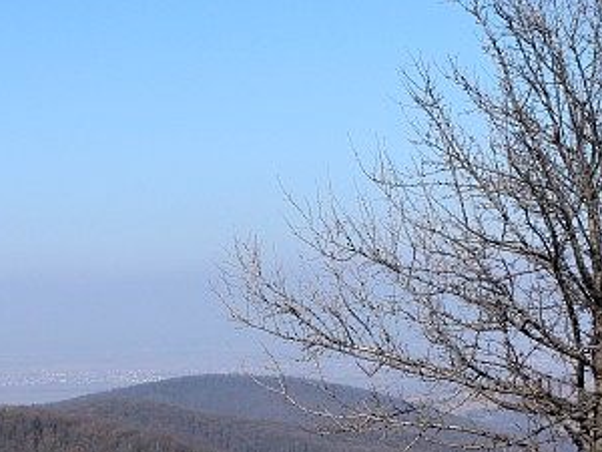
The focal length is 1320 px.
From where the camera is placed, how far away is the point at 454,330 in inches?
485

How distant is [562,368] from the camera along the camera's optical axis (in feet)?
40.8

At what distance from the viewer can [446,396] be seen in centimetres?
1240

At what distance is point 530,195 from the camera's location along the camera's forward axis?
12.1 metres

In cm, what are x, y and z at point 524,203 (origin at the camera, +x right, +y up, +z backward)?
(204, 20, -1213)

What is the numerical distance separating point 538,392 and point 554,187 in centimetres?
188

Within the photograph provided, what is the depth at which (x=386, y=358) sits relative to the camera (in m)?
12.4

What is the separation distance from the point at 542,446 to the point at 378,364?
6.01 feet

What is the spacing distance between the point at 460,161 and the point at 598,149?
1.25 meters

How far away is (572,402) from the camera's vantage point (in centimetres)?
1217

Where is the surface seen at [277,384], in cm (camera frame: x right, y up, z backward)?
(-23, -158, -1306)

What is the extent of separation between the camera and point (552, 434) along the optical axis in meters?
12.5

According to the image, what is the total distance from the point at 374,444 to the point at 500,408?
11.6 ft

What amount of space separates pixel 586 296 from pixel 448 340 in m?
1.33

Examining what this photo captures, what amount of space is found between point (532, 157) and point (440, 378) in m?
2.22

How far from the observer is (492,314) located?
40.0 ft

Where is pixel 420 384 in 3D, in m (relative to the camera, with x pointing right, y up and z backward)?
(1.13, -1.50, -12.48)

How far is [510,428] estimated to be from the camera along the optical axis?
1276 centimetres
